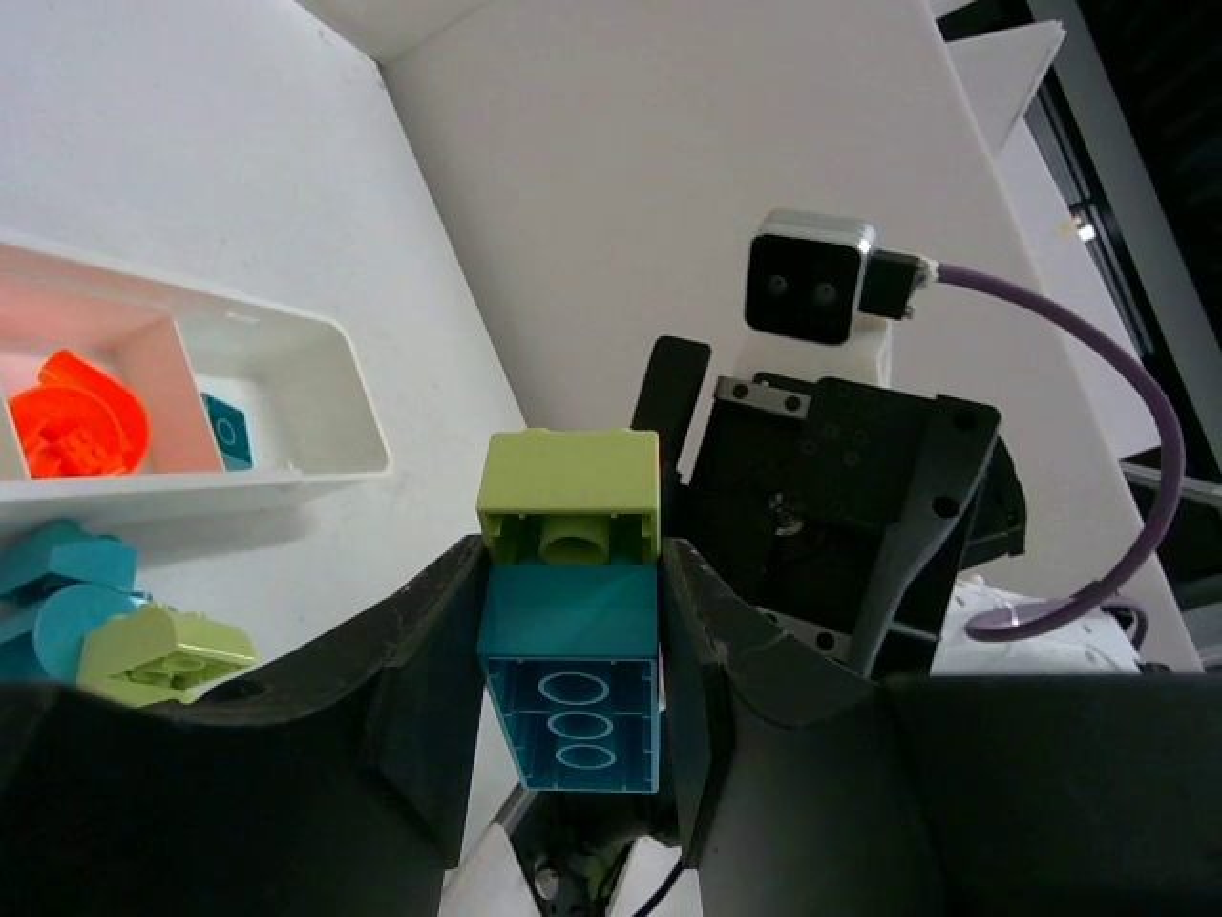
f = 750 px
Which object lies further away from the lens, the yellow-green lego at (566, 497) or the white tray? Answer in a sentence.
Of the pair the yellow-green lego at (566, 497) and the white tray, the one farther out is the white tray.
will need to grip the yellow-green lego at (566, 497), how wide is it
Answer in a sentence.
The span of the yellow-green lego at (566, 497) from edge to edge is 3.2 cm.
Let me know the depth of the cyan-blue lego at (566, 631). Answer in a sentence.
From the lens, the cyan-blue lego at (566, 631) is about 13.2 cm away.
